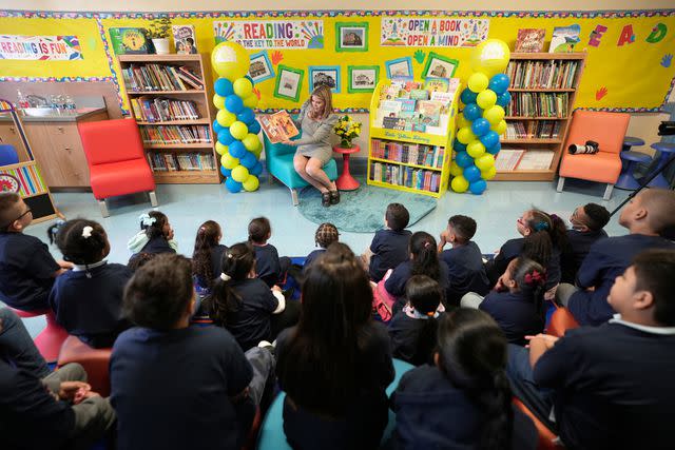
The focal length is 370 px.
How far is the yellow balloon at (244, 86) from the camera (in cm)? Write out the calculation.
Edges: (243, 77), (243, 99)
Physical size: about 22.9 cm
Size in the image = 99 - 77 = 22 px
Distance = focal length * physical size / size in the image = 370 * 22.9 / 22 = 385.1 cm
